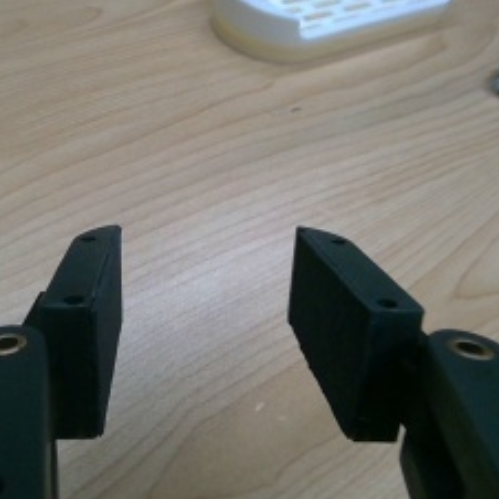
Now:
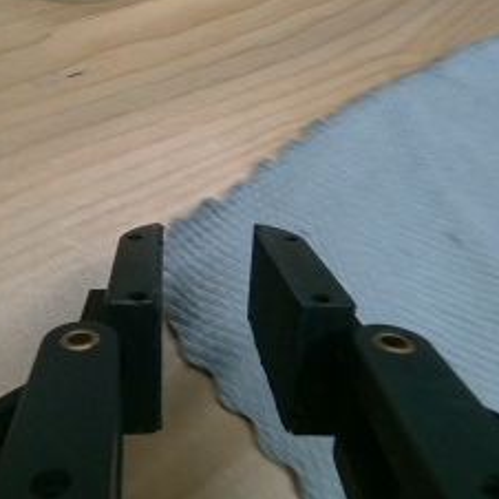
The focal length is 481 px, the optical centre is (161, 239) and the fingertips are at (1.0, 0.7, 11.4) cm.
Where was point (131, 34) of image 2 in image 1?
[325, 85]
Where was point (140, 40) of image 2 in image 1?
[332, 89]
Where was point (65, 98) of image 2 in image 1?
[293, 124]
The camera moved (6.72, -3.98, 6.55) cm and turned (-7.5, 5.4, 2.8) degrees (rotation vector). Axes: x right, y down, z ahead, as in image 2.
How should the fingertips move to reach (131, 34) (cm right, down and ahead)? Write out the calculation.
Match in image 1: (325, 85)
Lens distortion: small
Corrected for the turn = (325, 85) rotated by (7.5, -5.4, -2.8) degrees = (274, 10)
Shift in x = 274 − 131 = 143 px
Pixels from centre = 274 − 161 = 113 px
Depth = (focal length × move right − pixels from centre × move ahead) / shift = (481 × 6.72 − 113 × 6.55) / 143 = (3232.32 − 740.15) / 143 = 2492.17 / 143 = 17.4 cm
Right of the camera = (x − centre x) × depth / focal length = (131 − 161) × 17.4 / 481 = -1.1 cm
Down from the camera = (y − centre y) × depth / focal length = (34 − 239) × 17.4 / 481 = -7.4 cm
Offset = (right, down, depth) − fingertips = (-1.1, -7.4, 17.4) − (1.0, 0.7, 11.4) = (-2.1, -8.1, 6.0) cm
Between the fingers? no
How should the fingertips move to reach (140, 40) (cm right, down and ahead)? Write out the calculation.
Match in image 1: (332, 89)
Lens distortion: small
Corrected for the turn = (332, 89) rotated by (7.5, -5.4, -2.8) degrees = (281, 15)
Shift in x = 281 − 140 = 141 px
Pixels from centre = 281 − 161 = 120 px
Depth = (focal length × move right − pixels from centre × move ahead) / shift = (481 × 6.72 − 120 × 6.55) / 141 = (3232.32 − 786) / 141 = 2446.32 / 141 = 17.3 cm
Right of the camera = (x − centre x) × depth / focal length = (140 − 161) × 17.3 / 481 = -0.8 cm
Down from the camera = (y − centre y) × depth / focal length = (40 − 239) × 17.3 / 481 = -7.2 cm
Offset = (right, down, depth) − fingertips = (-0.8, -7.2, 17.3) − (1.0, 0.7, 11.4) = (-1.8, -7.9, 5.9) cm
Between the fingers? no
